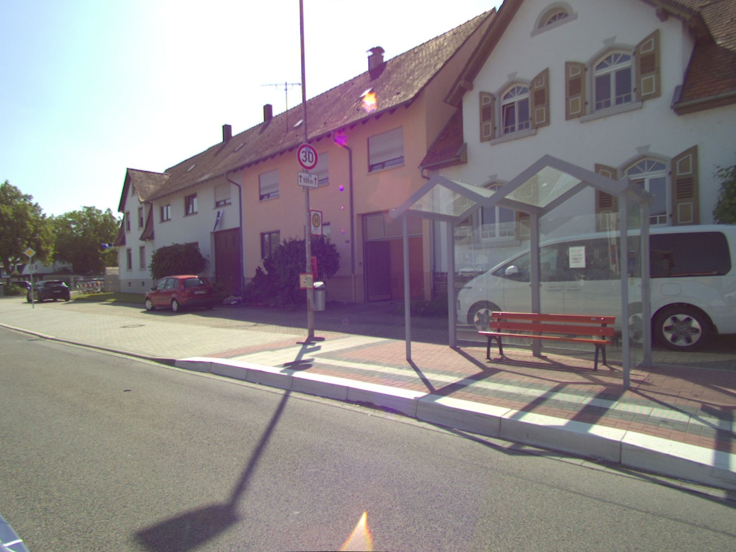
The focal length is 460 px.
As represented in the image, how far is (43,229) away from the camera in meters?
52.3

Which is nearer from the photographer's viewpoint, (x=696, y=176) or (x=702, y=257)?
(x=702, y=257)

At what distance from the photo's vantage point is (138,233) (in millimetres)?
35265

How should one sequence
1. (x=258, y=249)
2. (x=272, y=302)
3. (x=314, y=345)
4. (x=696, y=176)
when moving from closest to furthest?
(x=314, y=345) < (x=696, y=176) < (x=272, y=302) < (x=258, y=249)

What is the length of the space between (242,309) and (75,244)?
226ft

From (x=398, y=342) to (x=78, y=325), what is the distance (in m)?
12.7

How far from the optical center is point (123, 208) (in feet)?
123

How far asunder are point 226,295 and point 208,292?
2722mm

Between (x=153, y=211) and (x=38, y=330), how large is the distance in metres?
19.9

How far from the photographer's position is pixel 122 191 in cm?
3648

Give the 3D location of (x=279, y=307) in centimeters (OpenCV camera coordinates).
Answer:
(-346, 119, 1770)

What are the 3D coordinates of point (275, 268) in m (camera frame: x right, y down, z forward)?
(-3.49, -0.26, 17.08)

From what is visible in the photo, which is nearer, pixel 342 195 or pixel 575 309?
pixel 575 309

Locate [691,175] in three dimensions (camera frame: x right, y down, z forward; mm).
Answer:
(6916, -2095, 10309)

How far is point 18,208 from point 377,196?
51187 millimetres

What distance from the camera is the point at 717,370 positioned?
630cm

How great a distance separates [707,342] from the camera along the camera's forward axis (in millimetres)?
7528

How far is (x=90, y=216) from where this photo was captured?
7481 cm

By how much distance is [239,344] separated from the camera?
977 cm

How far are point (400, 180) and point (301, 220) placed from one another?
19.0ft

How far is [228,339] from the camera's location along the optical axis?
10.6 metres

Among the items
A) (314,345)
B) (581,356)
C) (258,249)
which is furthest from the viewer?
(258,249)

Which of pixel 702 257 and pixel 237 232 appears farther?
pixel 237 232
